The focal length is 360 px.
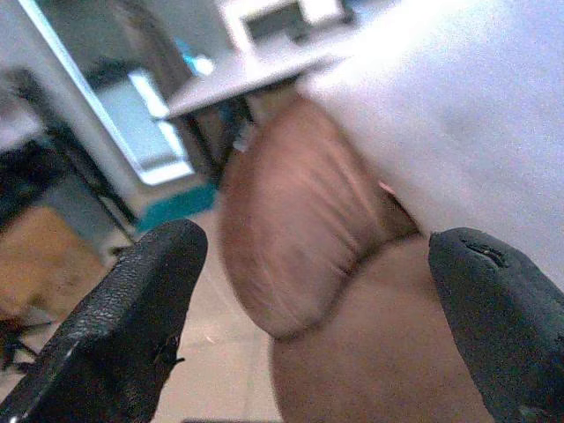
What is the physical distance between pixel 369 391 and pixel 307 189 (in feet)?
1.084

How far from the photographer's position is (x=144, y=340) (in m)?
0.067

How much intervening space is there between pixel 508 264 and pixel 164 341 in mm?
73

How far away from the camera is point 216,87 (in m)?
0.957

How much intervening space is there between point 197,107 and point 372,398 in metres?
0.737

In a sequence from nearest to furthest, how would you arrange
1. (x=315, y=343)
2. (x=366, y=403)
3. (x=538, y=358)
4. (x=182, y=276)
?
(x=538, y=358) < (x=182, y=276) < (x=366, y=403) < (x=315, y=343)

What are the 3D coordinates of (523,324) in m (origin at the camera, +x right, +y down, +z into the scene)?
(0.043, 0.021, 0.065)

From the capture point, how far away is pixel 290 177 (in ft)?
2.046

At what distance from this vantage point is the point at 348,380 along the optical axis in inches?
20.96

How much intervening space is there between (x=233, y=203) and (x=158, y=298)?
53.7 cm

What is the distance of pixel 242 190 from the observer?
608 mm

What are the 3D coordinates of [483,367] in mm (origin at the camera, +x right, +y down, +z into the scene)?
(43, 35, 79)

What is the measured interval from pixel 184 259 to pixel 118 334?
2.7 cm

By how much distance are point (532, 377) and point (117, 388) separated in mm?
73

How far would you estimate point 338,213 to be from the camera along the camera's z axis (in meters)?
0.668

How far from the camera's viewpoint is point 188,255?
0.088m

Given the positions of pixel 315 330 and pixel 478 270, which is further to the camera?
pixel 315 330

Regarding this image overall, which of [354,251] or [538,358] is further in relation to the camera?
[354,251]

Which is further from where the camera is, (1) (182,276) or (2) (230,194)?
(2) (230,194)

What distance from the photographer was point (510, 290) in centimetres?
6.8

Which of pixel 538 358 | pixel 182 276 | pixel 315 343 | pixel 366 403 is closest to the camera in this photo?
pixel 538 358

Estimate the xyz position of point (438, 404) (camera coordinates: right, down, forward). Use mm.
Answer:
(193, 247, 455)

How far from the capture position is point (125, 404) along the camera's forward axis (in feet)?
0.210
